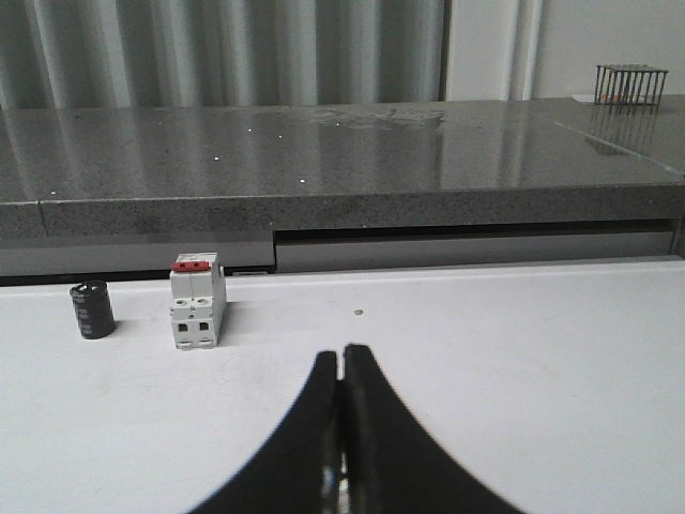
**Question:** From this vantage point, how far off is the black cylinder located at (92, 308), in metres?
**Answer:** 0.470 metres

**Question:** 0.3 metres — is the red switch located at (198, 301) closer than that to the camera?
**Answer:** nope

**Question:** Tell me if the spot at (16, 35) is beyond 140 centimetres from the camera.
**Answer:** nope

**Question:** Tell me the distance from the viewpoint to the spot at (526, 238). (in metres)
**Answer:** 0.610 metres

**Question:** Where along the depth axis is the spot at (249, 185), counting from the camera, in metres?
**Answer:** 0.582 metres

